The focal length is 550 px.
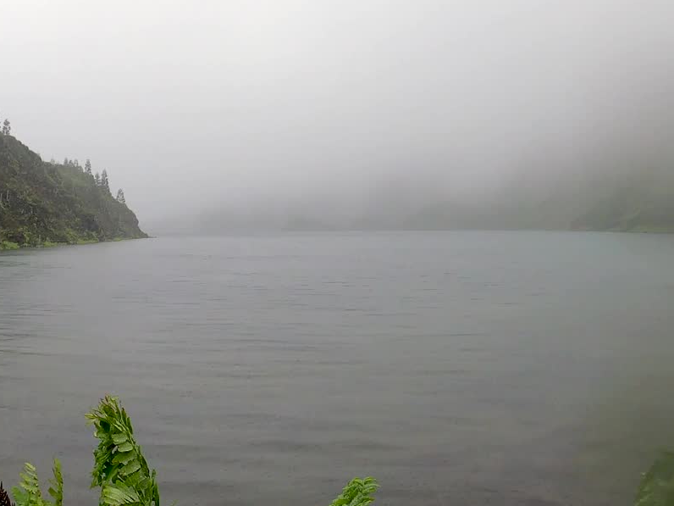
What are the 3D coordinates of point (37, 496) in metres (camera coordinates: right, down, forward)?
(-2.31, 1.88, 3.94)

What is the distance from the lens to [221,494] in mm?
8963

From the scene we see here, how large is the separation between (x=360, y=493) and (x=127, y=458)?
5.99 feet

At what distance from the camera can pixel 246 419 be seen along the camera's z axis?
1280 cm

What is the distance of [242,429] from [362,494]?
842cm

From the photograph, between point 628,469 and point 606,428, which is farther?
point 606,428

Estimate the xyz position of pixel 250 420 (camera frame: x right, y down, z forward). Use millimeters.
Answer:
(-2100, 3961, 12748)

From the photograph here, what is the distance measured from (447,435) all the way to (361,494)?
842cm

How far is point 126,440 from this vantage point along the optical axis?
140 inches

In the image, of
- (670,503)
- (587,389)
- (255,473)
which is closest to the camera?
(670,503)

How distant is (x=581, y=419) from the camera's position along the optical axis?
45.2 feet

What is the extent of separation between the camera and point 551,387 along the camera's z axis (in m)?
16.6

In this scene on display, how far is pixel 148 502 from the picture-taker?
3562 millimetres

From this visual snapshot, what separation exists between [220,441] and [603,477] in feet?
23.5

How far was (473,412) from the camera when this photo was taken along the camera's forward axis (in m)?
13.9

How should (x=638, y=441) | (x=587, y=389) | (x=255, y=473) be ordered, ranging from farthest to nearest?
(x=587, y=389) → (x=638, y=441) → (x=255, y=473)

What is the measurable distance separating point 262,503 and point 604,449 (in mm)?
7157

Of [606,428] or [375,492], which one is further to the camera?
[606,428]

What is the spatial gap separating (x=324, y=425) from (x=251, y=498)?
3.84 m

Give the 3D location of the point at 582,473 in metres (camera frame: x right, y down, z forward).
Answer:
(4.30, 3.95, 10.54)

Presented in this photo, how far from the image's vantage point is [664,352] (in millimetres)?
21693

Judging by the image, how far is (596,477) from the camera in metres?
10.4

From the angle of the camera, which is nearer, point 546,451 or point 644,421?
point 546,451
